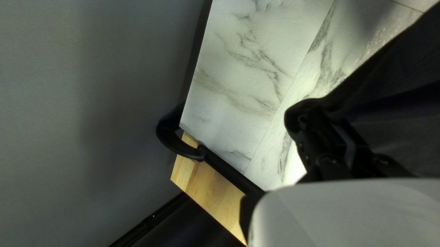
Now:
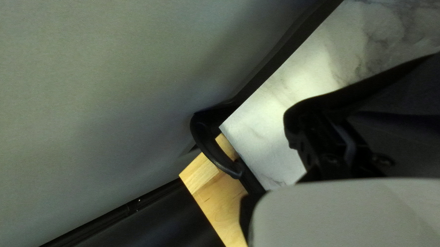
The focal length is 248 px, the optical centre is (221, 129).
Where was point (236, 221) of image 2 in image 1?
[222, 200]
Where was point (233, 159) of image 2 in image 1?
[196, 147]
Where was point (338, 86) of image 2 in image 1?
[236, 59]
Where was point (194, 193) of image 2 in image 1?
[185, 189]
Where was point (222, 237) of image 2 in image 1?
[218, 219]
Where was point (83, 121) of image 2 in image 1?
[53, 142]
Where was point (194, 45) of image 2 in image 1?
[109, 66]
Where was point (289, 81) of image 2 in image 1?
[207, 70]
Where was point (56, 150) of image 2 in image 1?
[42, 168]
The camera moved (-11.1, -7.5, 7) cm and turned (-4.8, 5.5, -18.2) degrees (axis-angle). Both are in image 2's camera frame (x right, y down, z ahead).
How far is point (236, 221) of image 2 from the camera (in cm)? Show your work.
Match in image 1: (222, 200)
Lens distortion: small
With the camera's turn undone = (222, 200) rotated by (4.8, -5.5, 18.2) degrees = (180, 172)
Shift in x = 180 − 236 = -56 px
Pixels from centre = 180 − 221 = -41 px
Depth = (focal length × move right − pixels from centre × move ahead) / shift = (248 × (-11.1) − (-41) × 7) / (-56) = (-2752.8 − (-287)) / (-56) = -2465.8 / (-56) = 44.0 cm
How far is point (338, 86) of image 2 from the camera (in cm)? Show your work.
Match in image 1: (236, 59)
Lens distortion: small
With the camera's turn undone = (236, 59) rotated by (4.8, -5.5, 18.2) degrees = (238, 41)
Shift in x = 238 − 338 = -100 px
Pixels from centre = 238 − 221 = 17 px
Depth = (focal length × move right − pixels from centre × move ahead) / shift = (248 × (-11.1) − 17 × 7) / (-100) = (-2752.8 − 119) / (-100) = -2871.8 / (-100) = 28.7 cm
